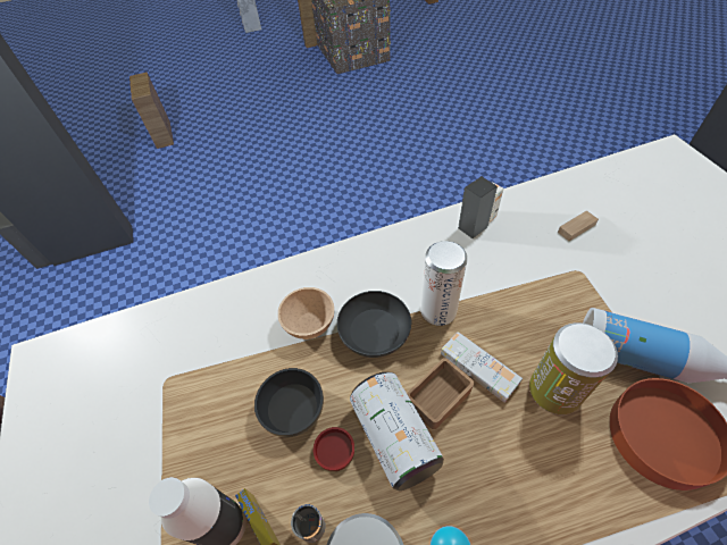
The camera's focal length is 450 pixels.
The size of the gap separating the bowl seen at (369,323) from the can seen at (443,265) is 0.8 inches.
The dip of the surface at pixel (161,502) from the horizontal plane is 0 degrees.
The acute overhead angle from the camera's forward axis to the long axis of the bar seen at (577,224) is 62 degrees.
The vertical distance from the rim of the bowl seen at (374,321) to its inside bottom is 1.0 inches.
